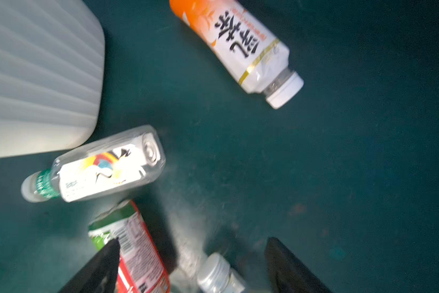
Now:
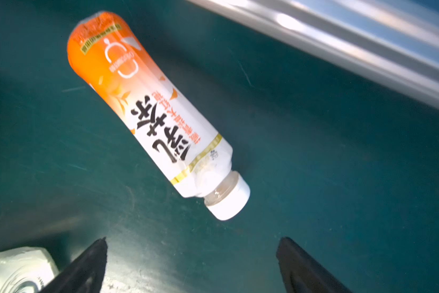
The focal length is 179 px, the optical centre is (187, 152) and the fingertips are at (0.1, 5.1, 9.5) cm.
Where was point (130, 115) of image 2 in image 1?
[214, 28]
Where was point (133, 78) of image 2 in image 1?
[217, 0]
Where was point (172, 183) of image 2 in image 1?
[240, 83]
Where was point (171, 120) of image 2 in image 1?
[244, 26]
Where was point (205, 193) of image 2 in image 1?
[266, 83]
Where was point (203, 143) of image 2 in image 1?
[268, 41]
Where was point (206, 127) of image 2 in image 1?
[269, 32]
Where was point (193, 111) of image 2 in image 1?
[260, 22]
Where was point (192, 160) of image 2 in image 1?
[260, 53]
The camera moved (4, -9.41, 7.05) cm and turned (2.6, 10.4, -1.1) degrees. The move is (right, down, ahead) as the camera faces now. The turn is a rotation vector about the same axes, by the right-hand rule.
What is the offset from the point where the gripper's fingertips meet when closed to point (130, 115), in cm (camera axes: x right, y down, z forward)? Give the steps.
In image 1: (214, 28)
Lens distortion: small, but non-square pixels can throw off triangulation
Estimated depth: about 13.9 cm
Right of the camera: about -4.4 cm
Down from the camera: about -2.7 cm
From the fingertips = (right, down, depth) - fingertips = (-4.4, -2.7, 13.9) - (0.1, 5.1, 9.5) = (-4.5, -7.8, 4.4) cm
Between the fingers? no
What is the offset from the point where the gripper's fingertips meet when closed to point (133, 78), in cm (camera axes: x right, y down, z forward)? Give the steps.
In image 1: (217, 0)
Lens distortion: small, but non-square pixels can throw off triangulation
Estimated depth: about 13.6 cm
Right of the camera: about -4.1 cm
Down from the camera: about -5.2 cm
From the fingertips = (right, down, depth) - fingertips = (-4.1, -5.2, 13.6) - (0.1, 5.1, 9.5) = (-4.2, -10.3, 4.1) cm
Between the fingers? no
